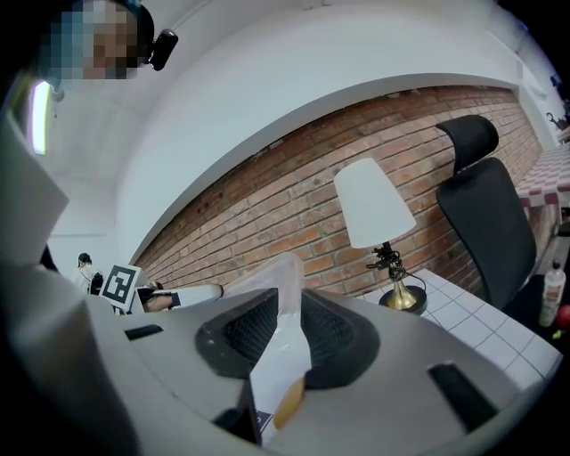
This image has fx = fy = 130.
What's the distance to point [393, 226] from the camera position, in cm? Approximately 21.6 cm
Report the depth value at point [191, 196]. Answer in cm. Approximately 62.0 cm
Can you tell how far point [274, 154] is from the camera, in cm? Approximately 54.9 cm
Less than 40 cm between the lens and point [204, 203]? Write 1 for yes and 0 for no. 0
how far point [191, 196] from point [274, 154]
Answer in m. Approximately 0.492 m
